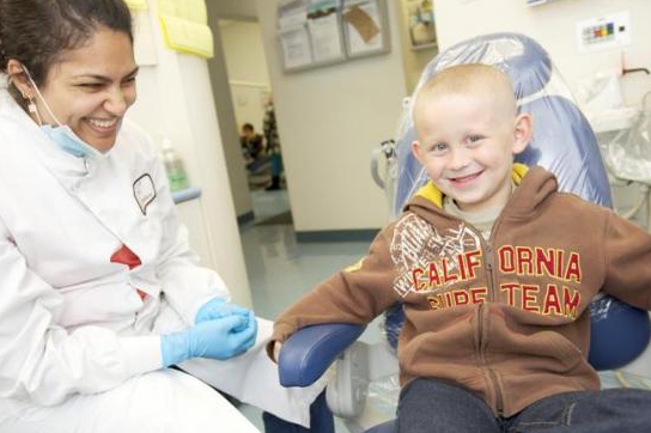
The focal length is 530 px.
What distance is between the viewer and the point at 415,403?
2.71 ft

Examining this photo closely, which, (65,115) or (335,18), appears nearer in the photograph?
(65,115)

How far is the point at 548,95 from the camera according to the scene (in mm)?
1143

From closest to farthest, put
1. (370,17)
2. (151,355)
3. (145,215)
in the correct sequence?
(151,355) < (145,215) < (370,17)

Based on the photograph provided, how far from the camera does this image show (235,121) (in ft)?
18.2

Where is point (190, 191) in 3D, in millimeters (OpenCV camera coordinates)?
(-507, -92, 1989)

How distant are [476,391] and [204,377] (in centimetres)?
58

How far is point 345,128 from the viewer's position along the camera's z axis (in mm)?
3847

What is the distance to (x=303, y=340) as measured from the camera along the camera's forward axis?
2.80ft

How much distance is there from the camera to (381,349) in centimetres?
105

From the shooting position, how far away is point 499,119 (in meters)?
0.99

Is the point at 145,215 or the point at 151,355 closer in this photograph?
the point at 151,355

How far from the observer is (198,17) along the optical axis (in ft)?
7.37

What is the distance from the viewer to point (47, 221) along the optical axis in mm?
964

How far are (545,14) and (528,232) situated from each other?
1.41m

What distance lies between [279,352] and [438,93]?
55 centimetres

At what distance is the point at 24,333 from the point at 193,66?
1.51 meters

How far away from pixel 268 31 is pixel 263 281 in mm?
1853

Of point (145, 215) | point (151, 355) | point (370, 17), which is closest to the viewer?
point (151, 355)

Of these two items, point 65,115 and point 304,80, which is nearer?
point 65,115

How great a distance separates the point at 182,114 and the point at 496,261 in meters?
1.46

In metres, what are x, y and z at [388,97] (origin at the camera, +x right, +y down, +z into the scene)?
(0.42, -0.80, 3.63)

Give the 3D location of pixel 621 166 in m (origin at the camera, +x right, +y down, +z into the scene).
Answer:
(0.92, -0.15, 1.71)
